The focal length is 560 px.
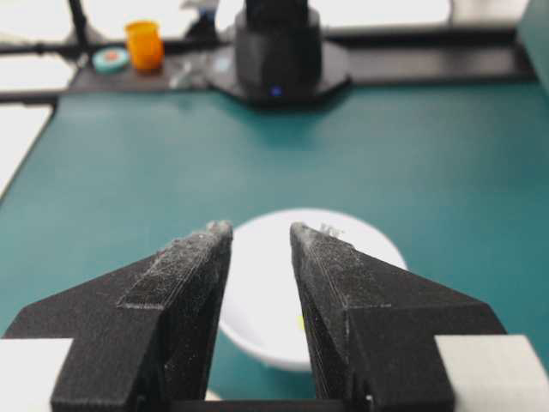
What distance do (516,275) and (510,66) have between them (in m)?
0.435

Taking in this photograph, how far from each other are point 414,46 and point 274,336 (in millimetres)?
611

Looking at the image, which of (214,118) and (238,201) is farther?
(214,118)

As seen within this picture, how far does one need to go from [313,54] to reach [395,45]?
222 mm

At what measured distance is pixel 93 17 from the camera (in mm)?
1001

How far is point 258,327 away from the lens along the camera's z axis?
44.2 cm

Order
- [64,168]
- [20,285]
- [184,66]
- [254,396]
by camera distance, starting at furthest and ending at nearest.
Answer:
[184,66] → [64,168] → [20,285] → [254,396]

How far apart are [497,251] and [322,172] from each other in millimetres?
203

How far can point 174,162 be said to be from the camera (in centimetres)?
65.0

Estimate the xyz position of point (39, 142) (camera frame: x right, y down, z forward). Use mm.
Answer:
(-287, -88, 692)

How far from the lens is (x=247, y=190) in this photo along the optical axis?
0.607 meters

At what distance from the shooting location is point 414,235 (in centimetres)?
54.5

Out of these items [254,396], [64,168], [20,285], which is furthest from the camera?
[64,168]

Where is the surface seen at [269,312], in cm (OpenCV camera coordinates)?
(-0.1, 8.1, 45.7)

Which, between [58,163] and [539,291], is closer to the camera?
[539,291]

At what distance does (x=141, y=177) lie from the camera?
2.066 feet

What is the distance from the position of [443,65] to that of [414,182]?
0.300m

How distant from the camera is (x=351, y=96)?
0.766 meters

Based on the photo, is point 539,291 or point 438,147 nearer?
point 539,291

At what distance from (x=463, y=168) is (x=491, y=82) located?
0.765 feet

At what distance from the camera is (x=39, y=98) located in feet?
2.553

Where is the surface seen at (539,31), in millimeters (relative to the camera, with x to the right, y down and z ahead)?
(368, -250, 762)

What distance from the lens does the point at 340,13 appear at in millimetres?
1009
